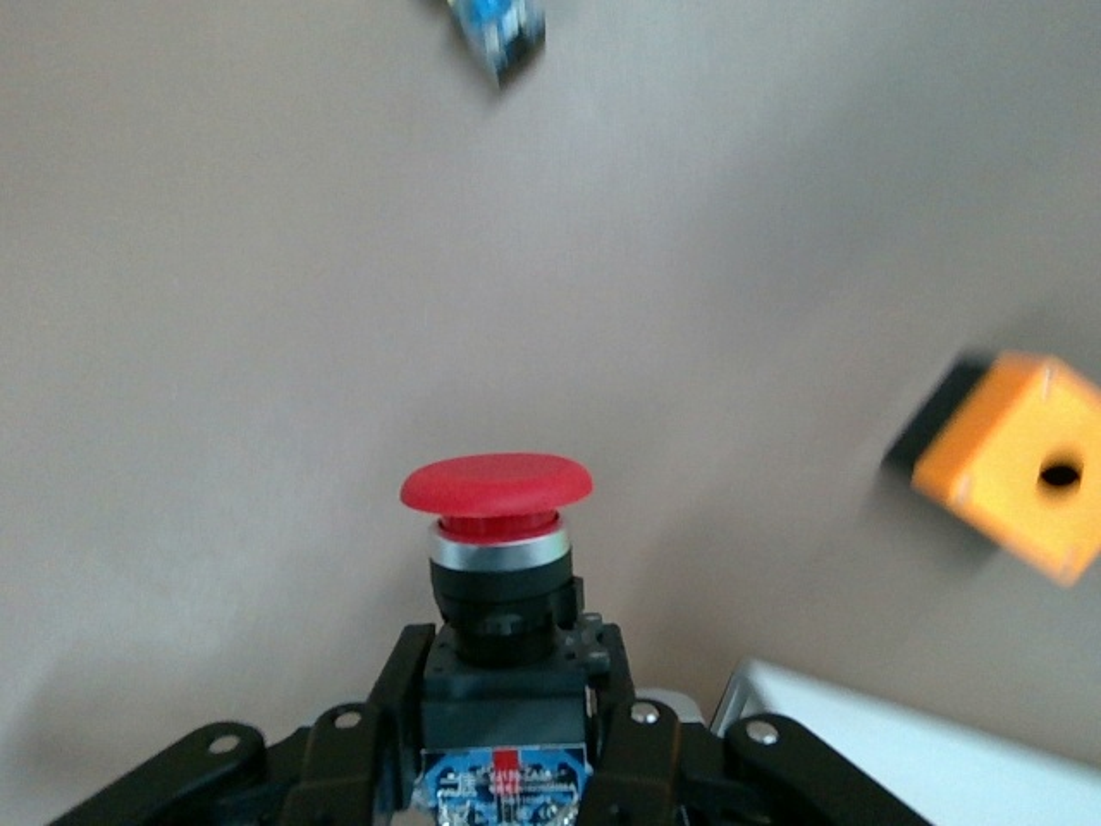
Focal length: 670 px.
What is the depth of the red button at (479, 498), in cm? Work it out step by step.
Actual size ≈ 3.9 cm
Endpoints: (401, 498), (582, 498)
Apparent size = 582 − 401 = 181 px
Distance = focal length × actual size / apparent size = 670 × 3.9 / 181 = 14.4 cm
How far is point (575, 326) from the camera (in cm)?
34.5
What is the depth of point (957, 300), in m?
0.34
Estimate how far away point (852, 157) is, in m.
0.33
